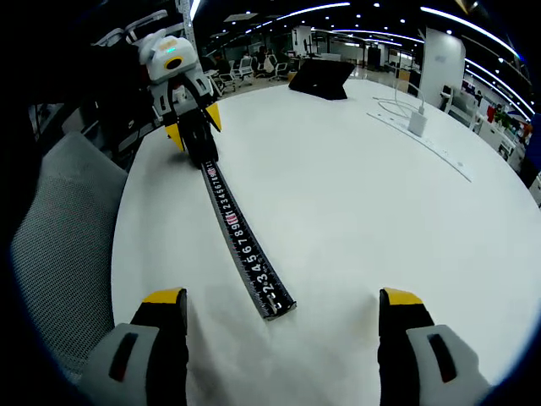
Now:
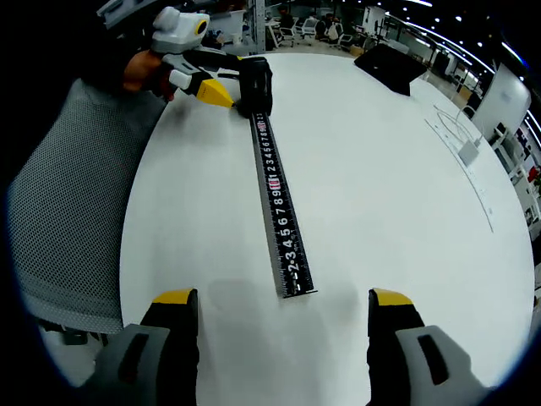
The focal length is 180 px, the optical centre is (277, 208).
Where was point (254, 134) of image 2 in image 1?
[206, 180]
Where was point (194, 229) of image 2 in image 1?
[172, 280]
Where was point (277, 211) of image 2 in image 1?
[240, 241]
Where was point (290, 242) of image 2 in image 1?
[258, 266]
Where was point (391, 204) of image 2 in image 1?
[352, 199]
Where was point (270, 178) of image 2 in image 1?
[227, 215]
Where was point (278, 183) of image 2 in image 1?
[235, 217]
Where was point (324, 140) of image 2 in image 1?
[271, 167]
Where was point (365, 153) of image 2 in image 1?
[313, 164]
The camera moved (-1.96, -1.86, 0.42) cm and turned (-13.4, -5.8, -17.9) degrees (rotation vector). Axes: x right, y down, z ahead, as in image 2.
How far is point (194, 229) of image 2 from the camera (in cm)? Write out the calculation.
Same point in image 1: (172, 280)
Lens distortion: too large to triangulate
Estimated depth ≈ 16.0 cm
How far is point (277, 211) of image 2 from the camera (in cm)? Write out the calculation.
Same point in image 1: (240, 241)
Lens distortion: small
Corrected for the turn = (240, 241) rotated by (13.4, 5.8, 17.9) degrees = (257, 189)
Disparity in y = 189 − 211 = -22 px
Pixels from centre = 189 − 208 = -19 px
Depth = (focal length × move down − pixels from centre × move ahead) ÷ disparity = (180 × (-1.86) − (-19) × 0.42) ÷ (-22) = (-334.8 − (-7.98)) ÷ (-22) = -326.82 ÷ (-22) = 14.9 cm
